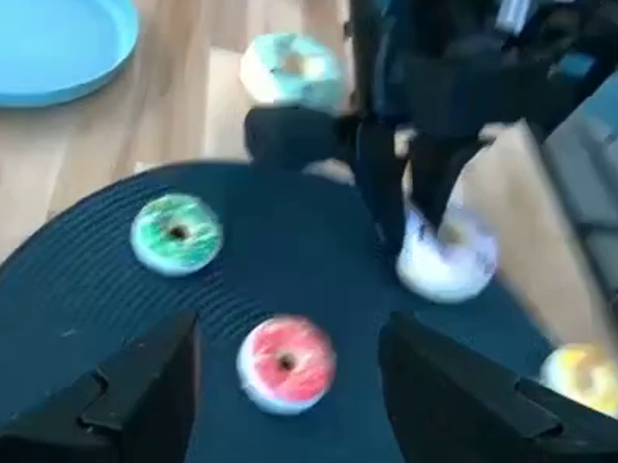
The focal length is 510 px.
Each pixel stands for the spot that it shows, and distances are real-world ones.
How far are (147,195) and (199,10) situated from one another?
8.91 inches

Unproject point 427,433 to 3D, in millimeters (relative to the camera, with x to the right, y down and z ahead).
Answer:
(19, 33, 86)

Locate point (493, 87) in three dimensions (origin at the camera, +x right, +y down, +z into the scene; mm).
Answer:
(85, -67, 252)

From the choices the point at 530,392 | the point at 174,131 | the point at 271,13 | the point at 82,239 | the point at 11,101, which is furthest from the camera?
the point at 271,13

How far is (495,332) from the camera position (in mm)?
359

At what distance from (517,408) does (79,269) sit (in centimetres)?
25.3

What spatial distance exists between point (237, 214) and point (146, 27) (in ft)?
0.651

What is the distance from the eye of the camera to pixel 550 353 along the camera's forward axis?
14.28 inches

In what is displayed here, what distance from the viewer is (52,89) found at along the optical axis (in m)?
0.315

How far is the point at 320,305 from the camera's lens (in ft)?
1.040

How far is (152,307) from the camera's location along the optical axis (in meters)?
0.273

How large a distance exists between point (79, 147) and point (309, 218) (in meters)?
0.159

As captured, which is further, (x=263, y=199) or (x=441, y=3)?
(x=263, y=199)

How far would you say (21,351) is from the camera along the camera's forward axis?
233 millimetres

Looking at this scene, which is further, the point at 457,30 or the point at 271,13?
the point at 271,13

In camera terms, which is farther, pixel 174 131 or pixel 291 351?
pixel 174 131

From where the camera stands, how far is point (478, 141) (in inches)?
12.23

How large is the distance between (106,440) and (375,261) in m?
0.310

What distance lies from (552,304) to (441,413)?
0.356 m

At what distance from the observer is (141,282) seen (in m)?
0.279

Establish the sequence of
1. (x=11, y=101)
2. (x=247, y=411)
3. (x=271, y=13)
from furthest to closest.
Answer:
(x=271, y=13) > (x=11, y=101) > (x=247, y=411)

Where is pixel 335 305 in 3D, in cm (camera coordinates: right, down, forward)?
(1.6, 4.6, 32.2)

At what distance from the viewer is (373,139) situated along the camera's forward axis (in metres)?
0.296
